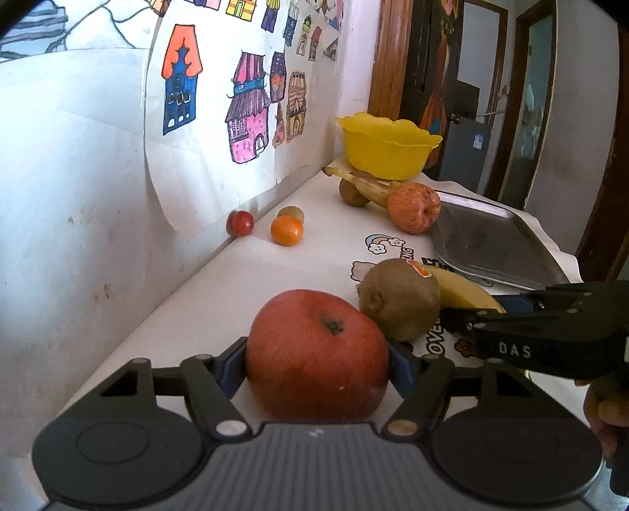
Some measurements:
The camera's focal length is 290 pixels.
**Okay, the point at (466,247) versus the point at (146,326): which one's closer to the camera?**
The point at (146,326).

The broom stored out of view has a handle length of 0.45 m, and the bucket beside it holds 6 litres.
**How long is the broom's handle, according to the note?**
0.45 m

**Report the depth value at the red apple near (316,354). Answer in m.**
0.108 m.

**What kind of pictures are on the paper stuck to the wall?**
They are colourful hand-drawn houses and towers outlined in dark ink.

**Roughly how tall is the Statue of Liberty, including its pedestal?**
It is about 93 metres tall from the ground to the tip of the torch.

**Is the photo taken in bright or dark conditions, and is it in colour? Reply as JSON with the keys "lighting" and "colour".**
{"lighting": "bright", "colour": true}

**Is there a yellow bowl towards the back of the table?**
Yes, a yellow bowl with a wavy rim sits at the back.

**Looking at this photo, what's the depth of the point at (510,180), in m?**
1.990 m.

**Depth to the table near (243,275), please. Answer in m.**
0.238 m.

